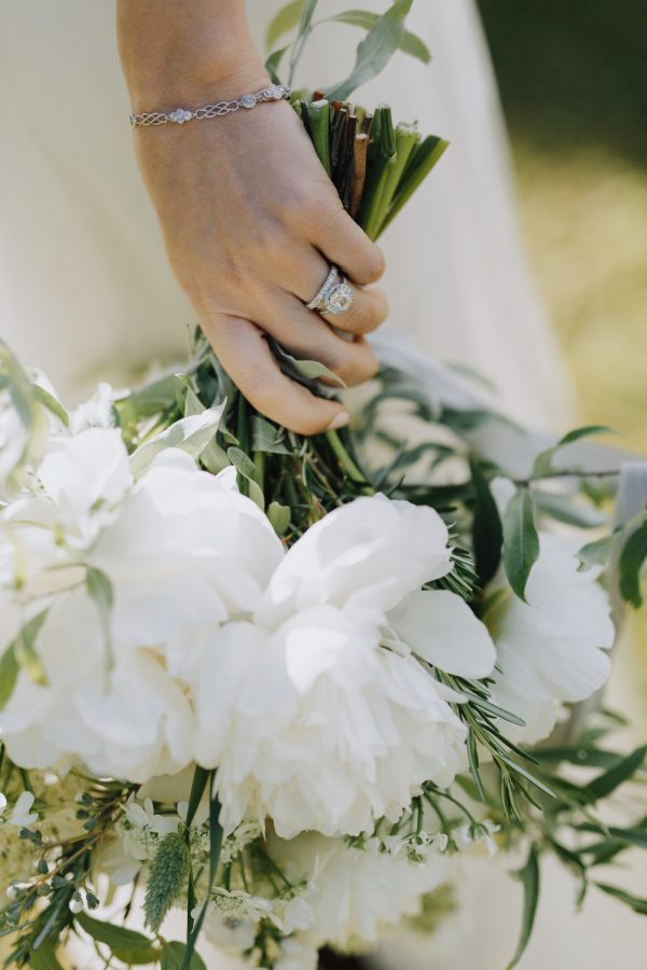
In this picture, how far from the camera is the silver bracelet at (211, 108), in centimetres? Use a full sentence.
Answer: The silver bracelet at (211, 108) lies at roughly 43.6 cm from the camera.
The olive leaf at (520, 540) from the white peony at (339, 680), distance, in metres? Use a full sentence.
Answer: As the crow flies, the olive leaf at (520, 540) to the white peony at (339, 680) is 0.120 m.
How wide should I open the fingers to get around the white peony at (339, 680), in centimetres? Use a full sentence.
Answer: The white peony at (339, 680) is roughly 10.1 cm across.
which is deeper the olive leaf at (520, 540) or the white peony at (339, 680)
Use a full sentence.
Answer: Comparing the white peony at (339, 680) and the olive leaf at (520, 540), the more distant object is the olive leaf.
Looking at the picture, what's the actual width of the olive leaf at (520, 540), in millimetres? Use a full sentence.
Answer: Side to side, the width of the olive leaf at (520, 540) is about 12 mm.
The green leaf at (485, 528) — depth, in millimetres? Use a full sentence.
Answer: The distance from the camera to the green leaf at (485, 528) is 470 mm.
